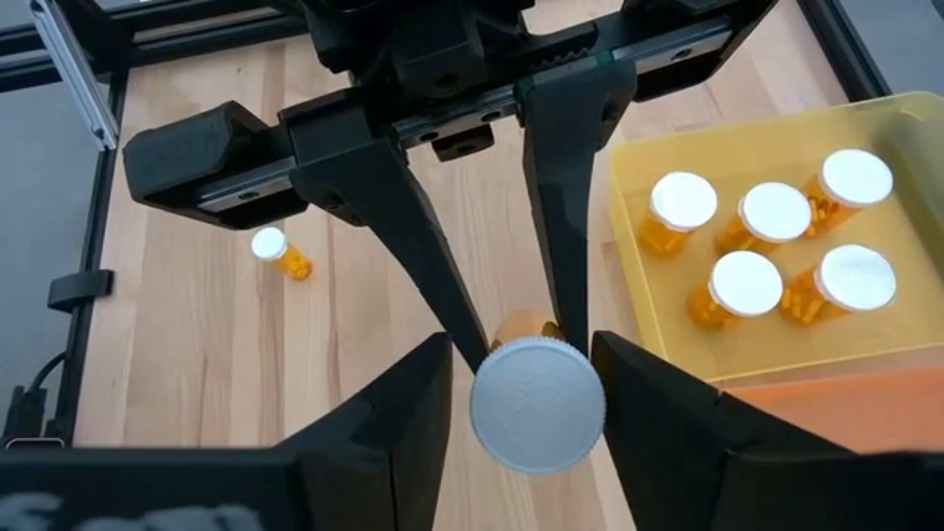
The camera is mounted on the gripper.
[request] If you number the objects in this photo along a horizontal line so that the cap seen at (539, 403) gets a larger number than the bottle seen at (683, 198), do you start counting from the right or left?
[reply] right
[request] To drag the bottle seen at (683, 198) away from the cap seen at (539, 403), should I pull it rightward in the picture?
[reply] yes
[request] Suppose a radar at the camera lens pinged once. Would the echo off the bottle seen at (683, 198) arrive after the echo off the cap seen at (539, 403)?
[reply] yes
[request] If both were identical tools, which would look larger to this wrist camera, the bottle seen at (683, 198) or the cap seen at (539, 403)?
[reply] the cap
